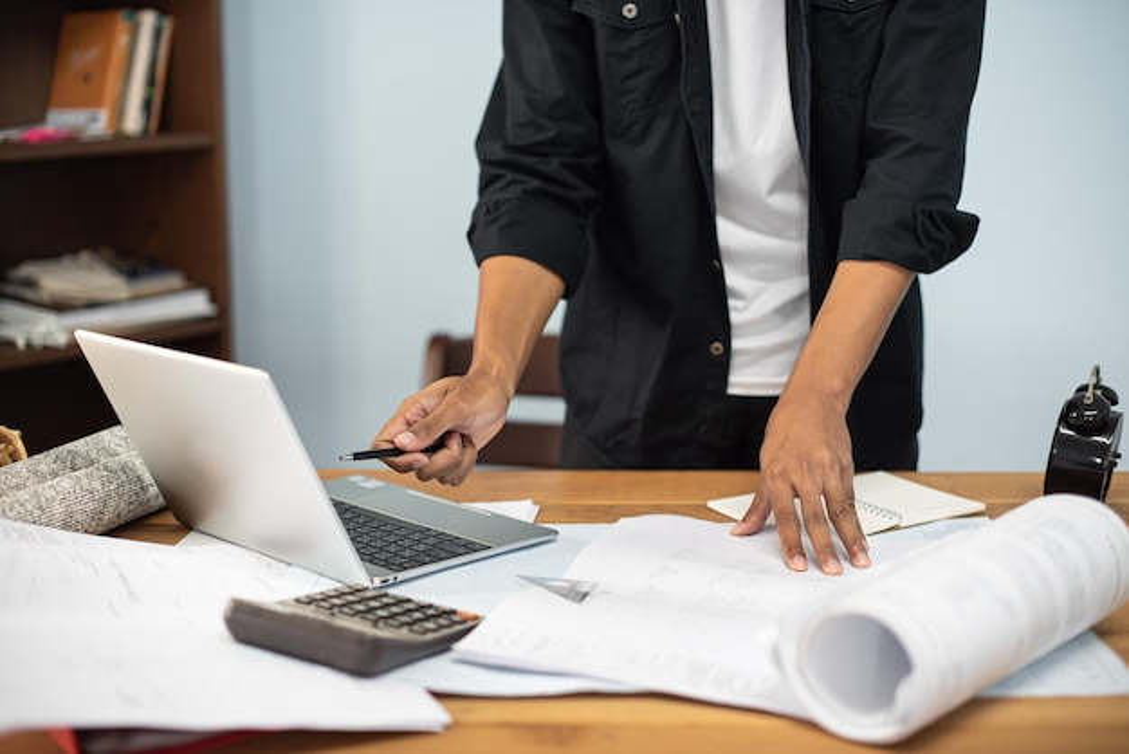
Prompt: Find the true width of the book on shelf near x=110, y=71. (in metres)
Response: 0.15 m, roughly.

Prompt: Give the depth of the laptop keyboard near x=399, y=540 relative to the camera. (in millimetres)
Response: The depth is 1590 mm.

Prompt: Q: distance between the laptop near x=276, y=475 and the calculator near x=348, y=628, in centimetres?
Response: roughly 18 cm

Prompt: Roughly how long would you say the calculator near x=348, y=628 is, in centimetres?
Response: About 15 cm.

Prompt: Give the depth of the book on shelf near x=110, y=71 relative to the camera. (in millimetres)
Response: Maybe 2834 mm.

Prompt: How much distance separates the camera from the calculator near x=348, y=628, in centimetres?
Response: The calculator near x=348, y=628 sits about 133 cm away.

